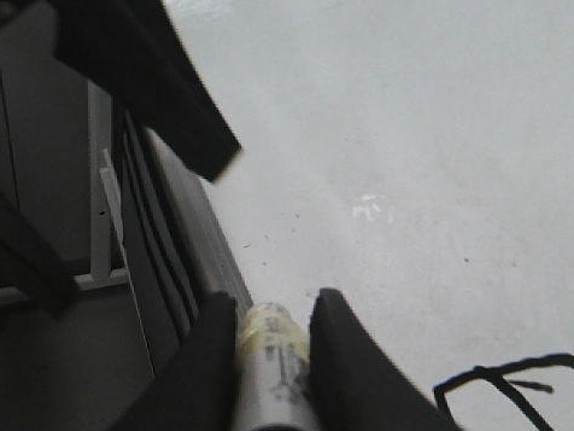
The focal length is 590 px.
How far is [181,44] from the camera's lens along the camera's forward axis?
0.15 m

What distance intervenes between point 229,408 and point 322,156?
23.4 cm

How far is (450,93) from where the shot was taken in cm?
28.2

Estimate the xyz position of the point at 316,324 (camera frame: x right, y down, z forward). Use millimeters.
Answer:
(5, 18, 100)

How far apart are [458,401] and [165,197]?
0.20 meters

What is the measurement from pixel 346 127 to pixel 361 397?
0.24m

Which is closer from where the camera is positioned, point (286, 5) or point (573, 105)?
point (573, 105)

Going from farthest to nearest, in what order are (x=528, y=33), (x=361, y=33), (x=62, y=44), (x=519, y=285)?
(x=361, y=33), (x=528, y=33), (x=519, y=285), (x=62, y=44)

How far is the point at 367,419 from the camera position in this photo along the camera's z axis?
0.239 ft

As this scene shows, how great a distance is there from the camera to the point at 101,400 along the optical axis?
46.93 inches

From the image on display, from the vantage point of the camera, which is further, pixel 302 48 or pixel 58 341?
pixel 58 341

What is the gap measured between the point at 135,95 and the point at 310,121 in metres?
0.17

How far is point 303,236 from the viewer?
0.30 meters

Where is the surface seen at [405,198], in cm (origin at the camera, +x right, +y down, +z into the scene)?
(5.5, -0.8, 27.3)

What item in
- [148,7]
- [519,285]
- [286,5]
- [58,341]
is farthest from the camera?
[58,341]

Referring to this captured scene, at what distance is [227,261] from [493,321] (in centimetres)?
13.9

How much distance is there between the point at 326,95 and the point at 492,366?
0.17 metres

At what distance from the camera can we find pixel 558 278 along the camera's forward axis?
22.6 cm

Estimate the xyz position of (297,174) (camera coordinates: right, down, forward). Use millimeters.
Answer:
(5, -22, 315)

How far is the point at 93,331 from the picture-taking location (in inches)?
50.58

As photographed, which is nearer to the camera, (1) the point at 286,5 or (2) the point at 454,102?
(2) the point at 454,102

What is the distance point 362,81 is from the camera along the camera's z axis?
315 mm

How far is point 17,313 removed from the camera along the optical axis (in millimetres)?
1287
